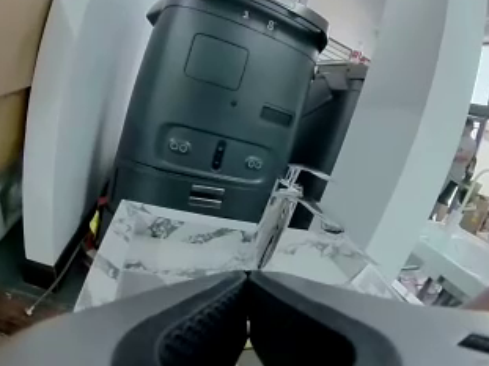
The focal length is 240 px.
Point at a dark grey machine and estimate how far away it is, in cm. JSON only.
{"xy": [225, 73], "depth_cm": 62.9}
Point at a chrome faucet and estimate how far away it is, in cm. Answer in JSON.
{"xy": [288, 195], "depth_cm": 32.6}
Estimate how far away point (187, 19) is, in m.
0.57
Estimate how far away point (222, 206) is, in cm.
72.7
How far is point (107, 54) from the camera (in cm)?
67.1
